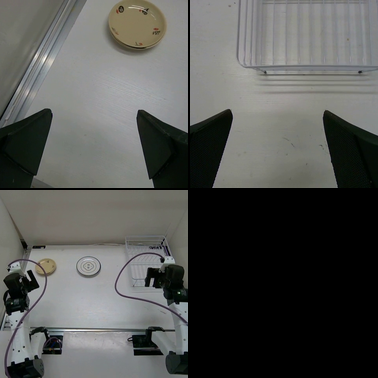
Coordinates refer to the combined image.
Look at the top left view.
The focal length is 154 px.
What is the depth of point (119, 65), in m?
0.404
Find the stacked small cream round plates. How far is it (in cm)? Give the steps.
Location: (137, 24)
Edges: (108, 24), (166, 24)
Size in the image = 166 - 108 = 58 px
True size ~ 15.7 cm
Distance from the camera = focal length * true size / size in the image = 154 * 15.7 / 58 = 41.7 cm
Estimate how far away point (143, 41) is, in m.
0.414
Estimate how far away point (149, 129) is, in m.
0.113
